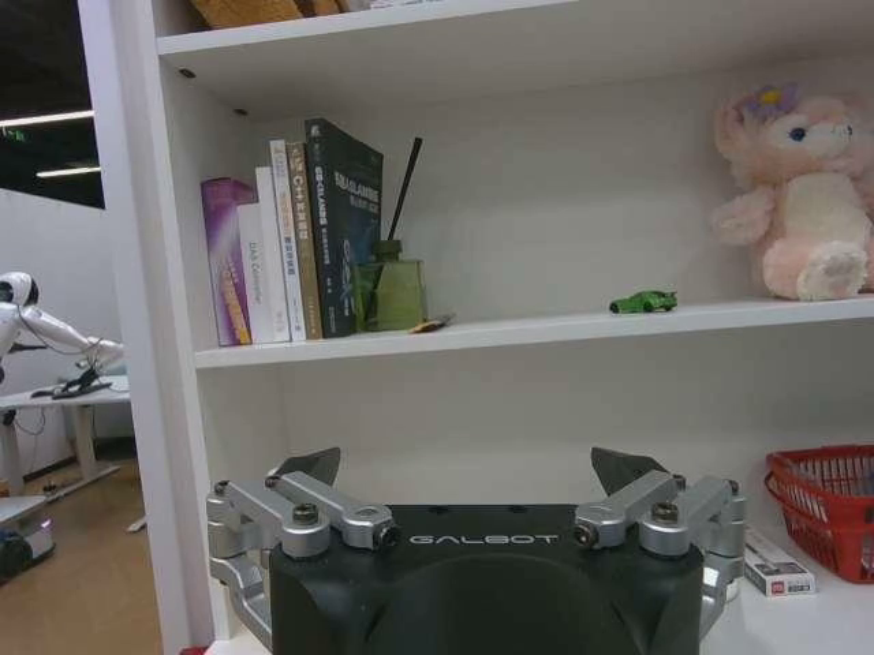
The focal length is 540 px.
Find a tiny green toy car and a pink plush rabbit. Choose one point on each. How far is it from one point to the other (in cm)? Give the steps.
Tiny green toy car: pixel (645, 300), depth ≈ 61.5 cm
Pink plush rabbit: pixel (799, 153), depth ≈ 64.4 cm
Gap in the image plane ≈ 26.9 cm
Depth gap = 64.4 - 61.5 = 2.9 cm
Total distance = sqrt(gap in the image plane^2 + depth gap^2) = sqrt(26.9^2 + 2.9^2) = 27.1 cm
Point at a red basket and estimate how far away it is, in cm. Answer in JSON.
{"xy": [824, 526], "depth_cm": 64.8}
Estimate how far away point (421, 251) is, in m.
0.81
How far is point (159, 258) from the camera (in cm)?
85.7
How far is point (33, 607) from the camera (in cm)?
219.6
